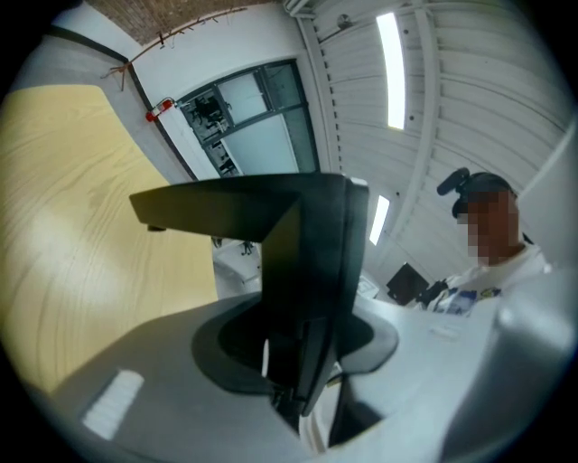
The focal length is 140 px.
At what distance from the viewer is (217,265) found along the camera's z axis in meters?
1.643

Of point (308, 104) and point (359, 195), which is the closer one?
point (359, 195)

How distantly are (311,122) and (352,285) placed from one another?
3189 mm

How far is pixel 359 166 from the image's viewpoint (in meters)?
2.219

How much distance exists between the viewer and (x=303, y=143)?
2615 mm

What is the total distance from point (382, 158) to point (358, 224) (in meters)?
2.326

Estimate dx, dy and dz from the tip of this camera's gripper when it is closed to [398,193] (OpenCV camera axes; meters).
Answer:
(1.640, -0.558, 1.600)

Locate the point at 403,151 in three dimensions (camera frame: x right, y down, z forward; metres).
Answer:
(1.440, -0.963, 1.297)

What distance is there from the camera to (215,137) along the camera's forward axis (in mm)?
1865

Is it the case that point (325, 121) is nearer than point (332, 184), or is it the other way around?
point (332, 184)

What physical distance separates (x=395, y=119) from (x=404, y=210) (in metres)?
1.176

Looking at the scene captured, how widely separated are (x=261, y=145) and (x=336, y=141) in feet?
4.866

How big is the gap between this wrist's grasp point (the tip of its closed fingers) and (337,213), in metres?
0.075

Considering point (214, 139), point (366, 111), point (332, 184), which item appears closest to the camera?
point (332, 184)

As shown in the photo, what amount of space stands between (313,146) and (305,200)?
3252 mm

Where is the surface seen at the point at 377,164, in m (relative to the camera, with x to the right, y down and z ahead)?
(1.378, -0.998, 1.824)

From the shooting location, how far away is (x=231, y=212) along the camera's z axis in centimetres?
7.1

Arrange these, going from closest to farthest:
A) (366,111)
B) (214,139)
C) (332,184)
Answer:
(332,184) < (366,111) < (214,139)

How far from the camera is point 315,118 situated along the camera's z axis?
2197 mm

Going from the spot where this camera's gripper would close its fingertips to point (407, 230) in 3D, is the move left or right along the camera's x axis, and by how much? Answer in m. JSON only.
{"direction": "right", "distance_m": 1.925}

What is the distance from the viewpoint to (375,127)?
1.470m

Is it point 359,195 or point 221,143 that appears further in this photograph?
point 221,143

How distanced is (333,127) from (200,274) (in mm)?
2976

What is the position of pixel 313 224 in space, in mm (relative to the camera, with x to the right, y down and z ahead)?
(12, -1, 69)

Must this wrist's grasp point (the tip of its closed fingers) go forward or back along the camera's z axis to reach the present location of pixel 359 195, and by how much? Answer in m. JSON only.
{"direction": "back", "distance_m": 0.041}

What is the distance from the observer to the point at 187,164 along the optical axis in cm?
173.2

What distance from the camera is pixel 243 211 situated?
0.071m
